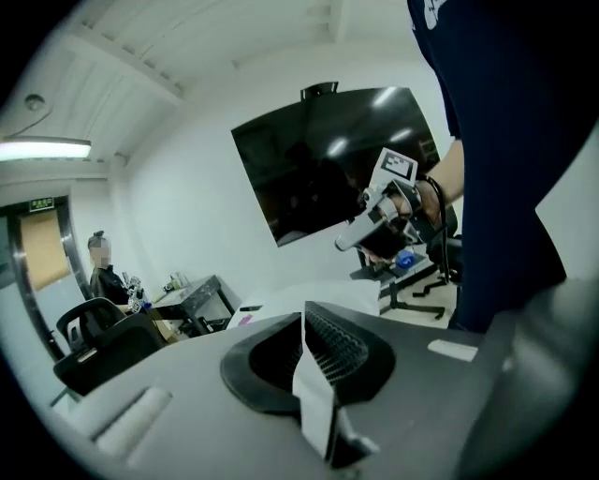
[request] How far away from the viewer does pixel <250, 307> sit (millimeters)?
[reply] 1111
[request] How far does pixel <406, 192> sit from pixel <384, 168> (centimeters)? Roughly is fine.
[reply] 5
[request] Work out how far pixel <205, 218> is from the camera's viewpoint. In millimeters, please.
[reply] 1192
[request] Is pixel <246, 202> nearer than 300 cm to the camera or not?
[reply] Yes
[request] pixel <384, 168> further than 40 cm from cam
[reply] No
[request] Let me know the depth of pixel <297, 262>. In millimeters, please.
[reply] 1240
